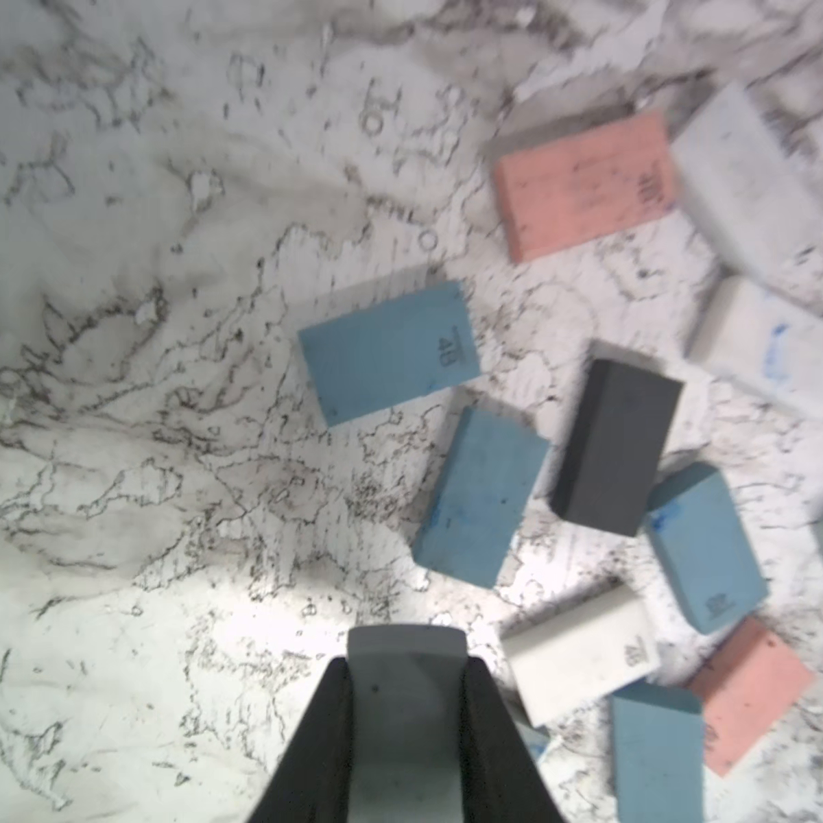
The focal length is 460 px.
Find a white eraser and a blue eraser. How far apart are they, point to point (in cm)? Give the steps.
White eraser: at (590, 649), depth ≈ 13.5 cm
Blue eraser: at (398, 350), depth ≈ 11.8 cm
Gap across the image ≈ 9.8 cm
Depth gap = 13.5 − 11.8 = 1.7 cm
Distance = √(gap across the image² + depth gap²) = √(9.8² + 1.7²) = 9.9 cm
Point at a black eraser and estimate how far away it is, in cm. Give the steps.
Location: (626, 407)
Opposite edges: (571, 434), (658, 460)
Span in pixels = √((658 − 571)² + (460 − 434)²) = 91 px
Actual span ≈ 2.5 cm
Distance = focal length × actual span ÷ span in pixels = 460 × 2.5 ÷ 91 = 12.6 cm
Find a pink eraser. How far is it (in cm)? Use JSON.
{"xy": [754, 678], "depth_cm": 14.4}
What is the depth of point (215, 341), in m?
0.120
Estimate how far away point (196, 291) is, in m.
0.118
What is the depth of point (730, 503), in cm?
13.4
